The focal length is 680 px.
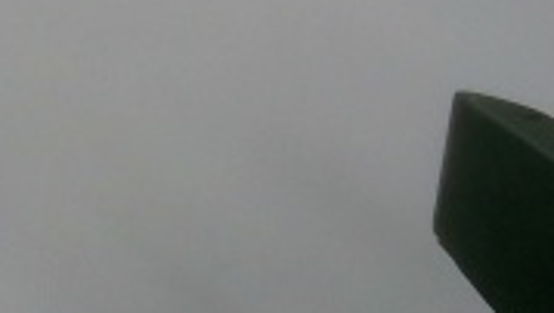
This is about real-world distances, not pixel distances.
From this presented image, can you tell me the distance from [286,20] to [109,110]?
8.9 centimetres

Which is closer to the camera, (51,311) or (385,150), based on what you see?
(51,311)

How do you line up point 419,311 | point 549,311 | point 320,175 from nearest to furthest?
1. point 549,311
2. point 419,311
3. point 320,175

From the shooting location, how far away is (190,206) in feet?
0.75

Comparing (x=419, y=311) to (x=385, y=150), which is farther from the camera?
(x=385, y=150)

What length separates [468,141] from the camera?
0.323 feet

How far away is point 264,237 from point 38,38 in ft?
0.40

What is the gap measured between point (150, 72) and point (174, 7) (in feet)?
0.13

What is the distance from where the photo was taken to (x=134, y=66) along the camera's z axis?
0.858 ft

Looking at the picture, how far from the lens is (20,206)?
21.8 cm

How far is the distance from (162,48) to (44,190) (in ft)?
0.26

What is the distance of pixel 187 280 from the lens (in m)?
0.21

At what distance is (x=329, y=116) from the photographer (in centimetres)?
26.3

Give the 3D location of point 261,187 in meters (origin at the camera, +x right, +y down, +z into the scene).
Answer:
(-0.006, 0.010, 0.239)

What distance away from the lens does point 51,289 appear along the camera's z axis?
0.671 ft

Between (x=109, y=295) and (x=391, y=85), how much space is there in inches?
5.46

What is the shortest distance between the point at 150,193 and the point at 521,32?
177 millimetres

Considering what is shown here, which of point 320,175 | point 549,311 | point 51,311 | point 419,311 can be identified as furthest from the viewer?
point 320,175

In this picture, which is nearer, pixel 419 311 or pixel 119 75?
pixel 419 311

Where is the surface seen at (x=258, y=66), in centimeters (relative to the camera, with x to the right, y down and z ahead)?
(-0.8, -3.6, 27.2)

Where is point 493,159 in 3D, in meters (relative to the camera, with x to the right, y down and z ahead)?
(0.027, 0.000, 0.095)

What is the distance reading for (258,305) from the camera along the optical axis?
214 mm

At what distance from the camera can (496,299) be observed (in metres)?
0.10
